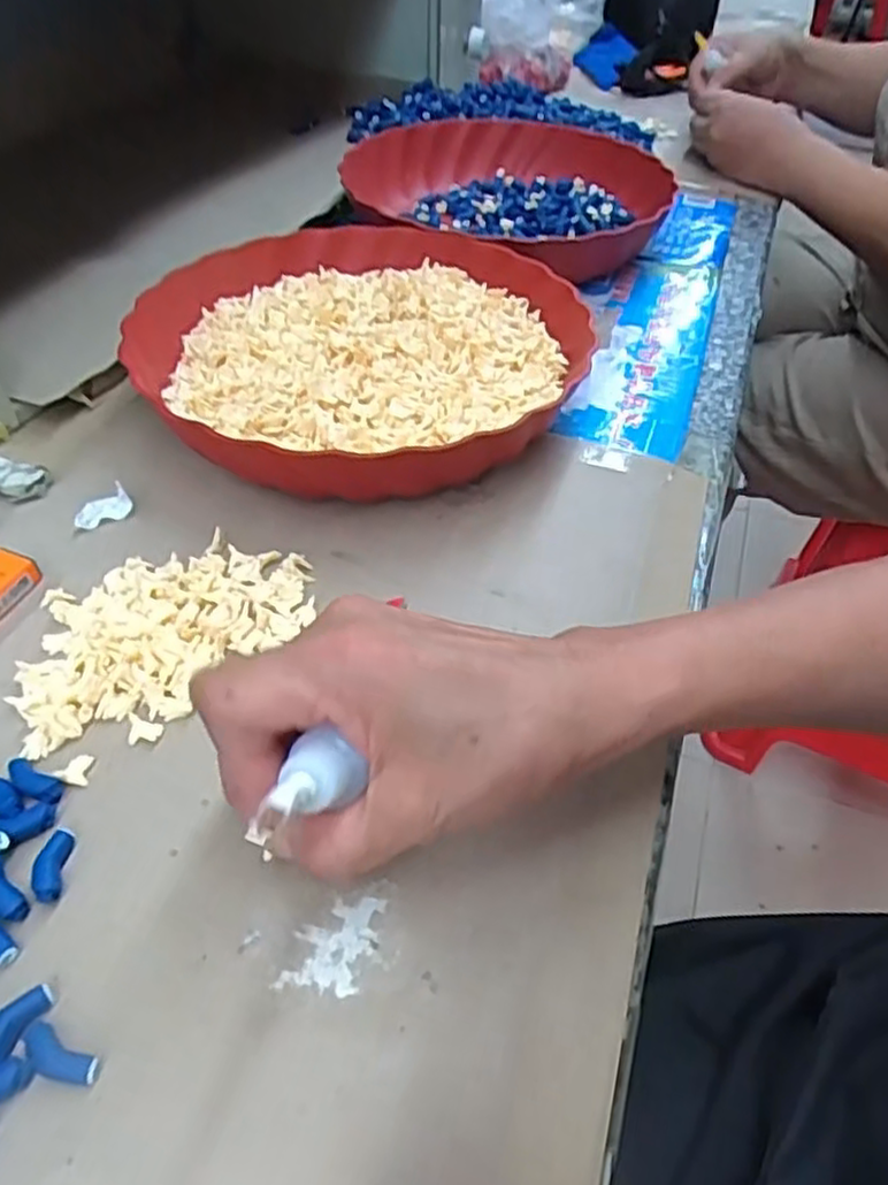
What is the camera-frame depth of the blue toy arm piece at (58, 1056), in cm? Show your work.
Edge pixels: (23, 1034), (92, 1084)
Real size across the view ≈ 2.4 cm
Apparent size = √((92 - 23)² + (1084 - 1034)²) = 85 px
Focal length ≈ 810 px
Depth = focal length × real size / apparent size = 810 × 2.4 / 85 = 22.9 cm
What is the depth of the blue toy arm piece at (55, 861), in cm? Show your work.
Edge pixels: (60, 828), (40, 903)
Real size across the view ≈ 2.5 cm
Apparent size = √((60 - 40)² + (903 - 828)²) = 78 px
Depth = focal length × real size / apparent size = 810 × 2.5 / 78 = 26.0 cm
